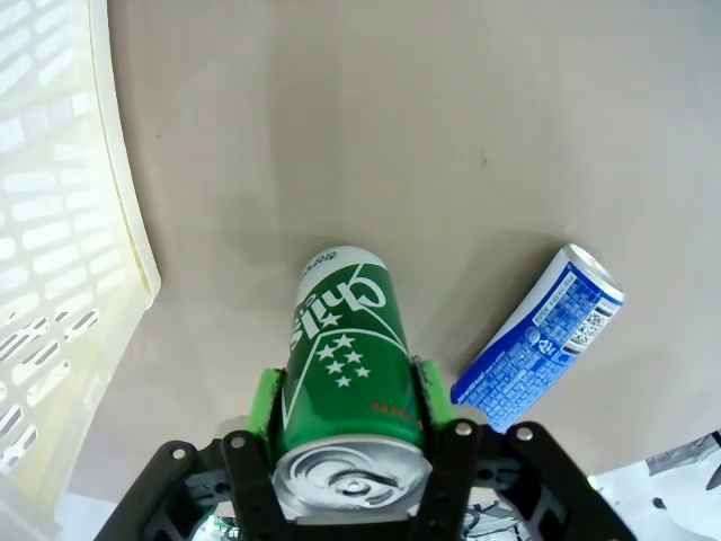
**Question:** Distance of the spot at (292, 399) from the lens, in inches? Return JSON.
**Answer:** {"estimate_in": 5}

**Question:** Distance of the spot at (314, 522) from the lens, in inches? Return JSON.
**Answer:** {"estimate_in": 3}

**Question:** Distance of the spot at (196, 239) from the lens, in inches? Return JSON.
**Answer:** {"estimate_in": 9}

